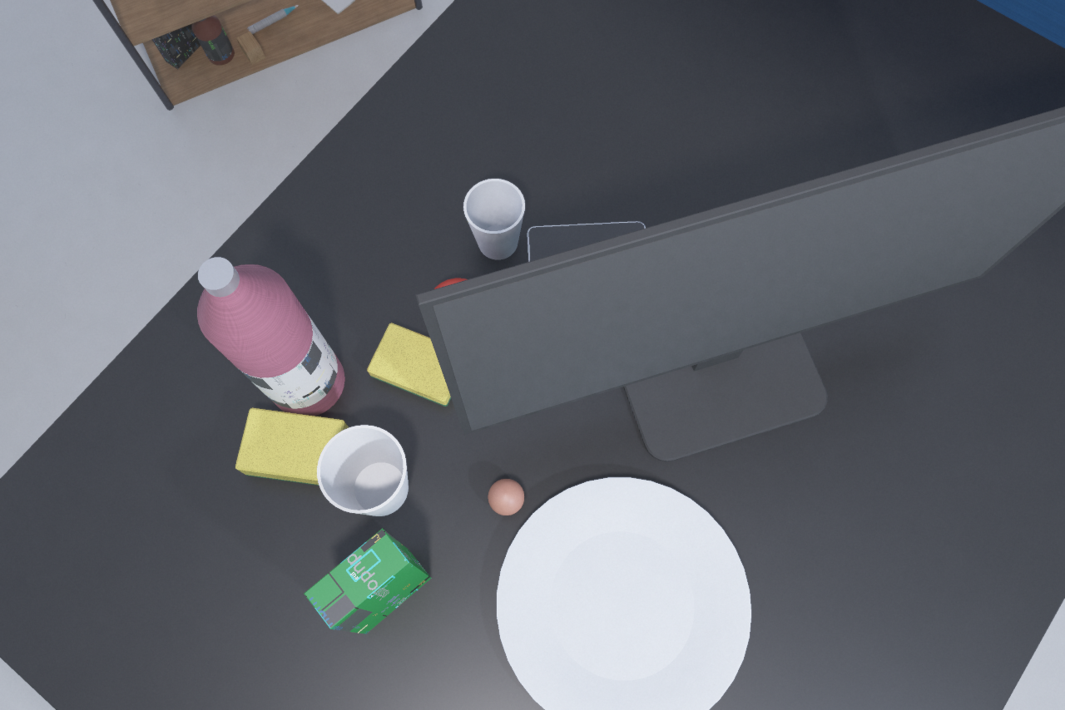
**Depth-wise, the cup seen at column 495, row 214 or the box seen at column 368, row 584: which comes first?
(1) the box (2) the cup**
1

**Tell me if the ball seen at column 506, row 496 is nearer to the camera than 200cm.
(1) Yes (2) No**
1

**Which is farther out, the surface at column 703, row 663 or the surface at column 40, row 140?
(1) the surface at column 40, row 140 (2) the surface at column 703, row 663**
1

